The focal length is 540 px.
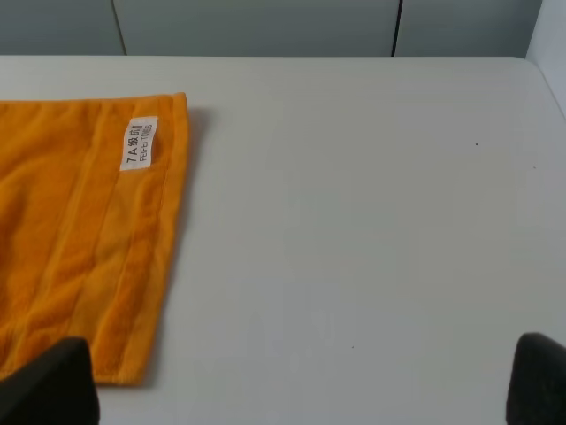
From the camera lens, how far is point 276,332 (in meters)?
0.396

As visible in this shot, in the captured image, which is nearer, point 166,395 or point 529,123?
point 166,395

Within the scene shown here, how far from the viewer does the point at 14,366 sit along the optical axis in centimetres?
37.1

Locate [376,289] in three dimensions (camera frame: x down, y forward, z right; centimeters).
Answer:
(5.9, 42.2, 7.2)

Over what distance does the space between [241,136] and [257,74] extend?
105 millimetres

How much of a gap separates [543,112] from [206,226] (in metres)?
0.374

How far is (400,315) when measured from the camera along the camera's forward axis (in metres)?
0.409

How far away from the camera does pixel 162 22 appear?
69.5 cm

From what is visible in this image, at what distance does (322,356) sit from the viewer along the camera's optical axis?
15.20 inches

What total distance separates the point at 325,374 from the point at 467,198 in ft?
0.705

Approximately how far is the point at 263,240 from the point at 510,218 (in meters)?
0.218

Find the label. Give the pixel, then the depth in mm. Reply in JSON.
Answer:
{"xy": [138, 142], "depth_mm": 511}

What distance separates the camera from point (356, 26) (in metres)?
0.691

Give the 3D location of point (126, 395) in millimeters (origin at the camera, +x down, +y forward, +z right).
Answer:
(121, 364, -106)

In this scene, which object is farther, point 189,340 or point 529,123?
point 529,123

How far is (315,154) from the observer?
0.516 meters

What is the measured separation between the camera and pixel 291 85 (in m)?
0.585
